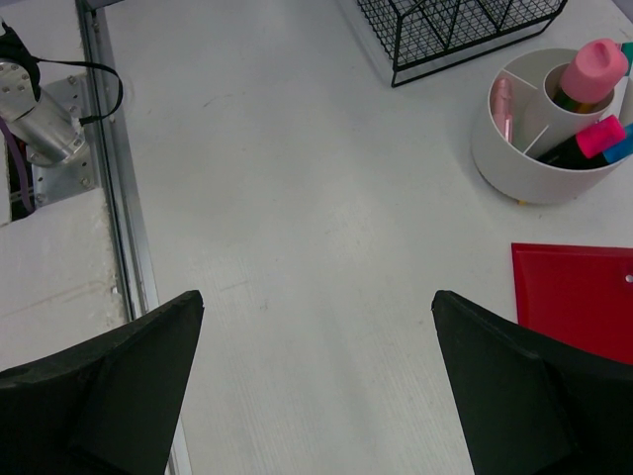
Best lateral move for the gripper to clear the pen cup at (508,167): left.
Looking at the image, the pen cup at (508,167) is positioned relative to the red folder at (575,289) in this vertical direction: up.
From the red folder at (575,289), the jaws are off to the left as seen in the photo.
